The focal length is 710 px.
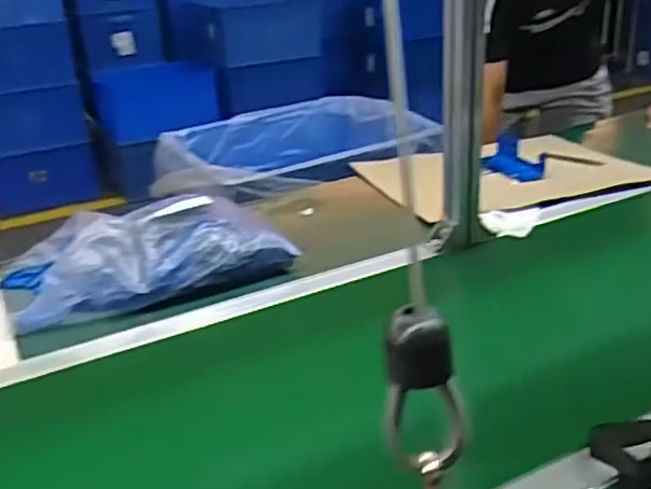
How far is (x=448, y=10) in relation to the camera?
92.4cm

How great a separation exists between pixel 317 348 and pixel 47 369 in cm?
33.6

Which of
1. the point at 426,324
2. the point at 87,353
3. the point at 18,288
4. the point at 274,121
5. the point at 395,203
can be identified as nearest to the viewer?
the point at 426,324

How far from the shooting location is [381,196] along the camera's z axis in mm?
1287

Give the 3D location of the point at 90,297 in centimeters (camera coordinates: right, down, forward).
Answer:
(-29.7, 6.8, 89.8)

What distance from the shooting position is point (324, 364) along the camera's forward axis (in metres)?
0.938

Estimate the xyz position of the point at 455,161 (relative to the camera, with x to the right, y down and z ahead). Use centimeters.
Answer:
(18.3, -11.7, 99.3)

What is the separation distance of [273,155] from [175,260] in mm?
904

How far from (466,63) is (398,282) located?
12.16 inches

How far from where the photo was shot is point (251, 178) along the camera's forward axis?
1385mm

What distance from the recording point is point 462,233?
102.6 cm

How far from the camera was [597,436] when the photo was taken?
0.616 metres

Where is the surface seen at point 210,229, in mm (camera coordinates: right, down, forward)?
(-158, -20, 972)

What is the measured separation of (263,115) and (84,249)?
93.5 cm

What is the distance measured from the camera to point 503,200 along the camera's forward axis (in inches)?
47.03

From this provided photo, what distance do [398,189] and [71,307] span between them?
65.6 centimetres

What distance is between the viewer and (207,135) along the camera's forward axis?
1.708 meters

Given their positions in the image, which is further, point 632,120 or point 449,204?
point 632,120

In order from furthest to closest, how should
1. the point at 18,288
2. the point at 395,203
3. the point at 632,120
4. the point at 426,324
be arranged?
the point at 632,120 → the point at 395,203 → the point at 18,288 → the point at 426,324

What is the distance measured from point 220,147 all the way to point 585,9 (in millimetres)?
999

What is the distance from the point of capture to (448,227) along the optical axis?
3.389 feet

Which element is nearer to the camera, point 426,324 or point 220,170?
point 426,324

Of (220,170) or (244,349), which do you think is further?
(220,170)
